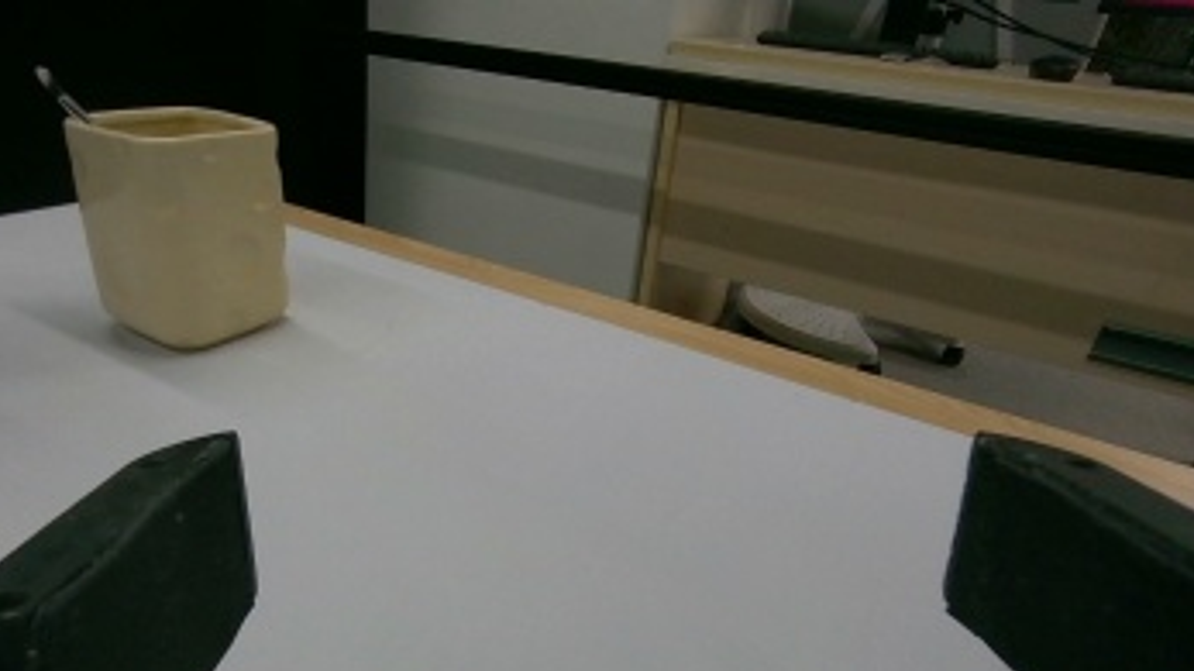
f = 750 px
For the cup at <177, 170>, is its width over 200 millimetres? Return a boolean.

False

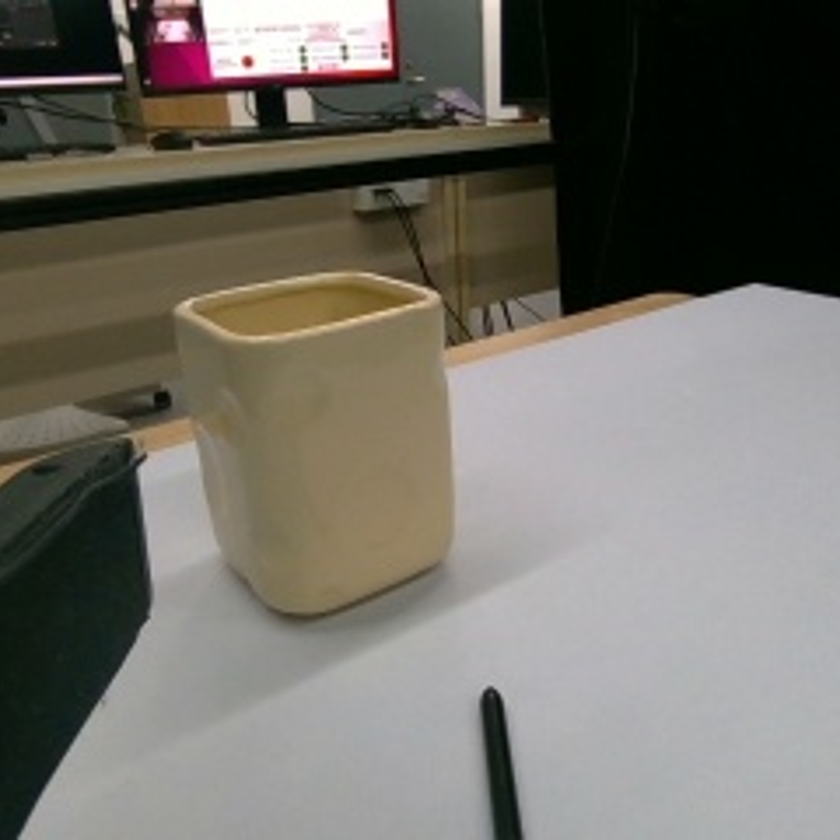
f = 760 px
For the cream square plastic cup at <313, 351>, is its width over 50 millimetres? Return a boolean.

True

